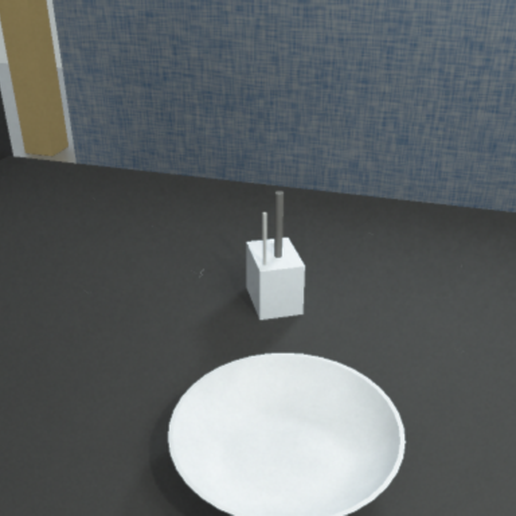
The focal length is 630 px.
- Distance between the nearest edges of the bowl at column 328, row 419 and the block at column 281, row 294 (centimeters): 9.5
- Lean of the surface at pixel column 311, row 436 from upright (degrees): 90
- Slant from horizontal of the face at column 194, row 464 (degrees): 43
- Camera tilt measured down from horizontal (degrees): 29
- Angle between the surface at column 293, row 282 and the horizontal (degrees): 90
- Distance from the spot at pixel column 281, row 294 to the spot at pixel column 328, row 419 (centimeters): 15.3
